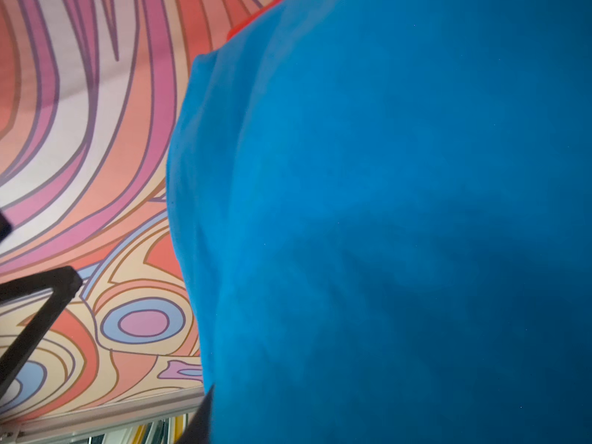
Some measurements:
(1) Quick one: depth of the surface at (x=184, y=348) in centimetres?
Solution: Approximately 46.5 cm.
(2) Need to know the nearer one: the surface at (x=205, y=423) or the surface at (x=138, y=98).
Solution: The surface at (x=205, y=423) is nearer.
(3) Which of the surface at (x=120, y=374) and the surface at (x=98, y=201) is at the greater distance from the camera?
Solution: The farther one is the surface at (x=120, y=374).
(4) How far is the surface at (x=143, y=123) from where the picture was taken in centimetres?
Solution: Estimated at 29.3 cm.
(5) How far does the surface at (x=146, y=260) lie from the point of view of this shot in centimetres?
Solution: Approximately 36.5 cm.
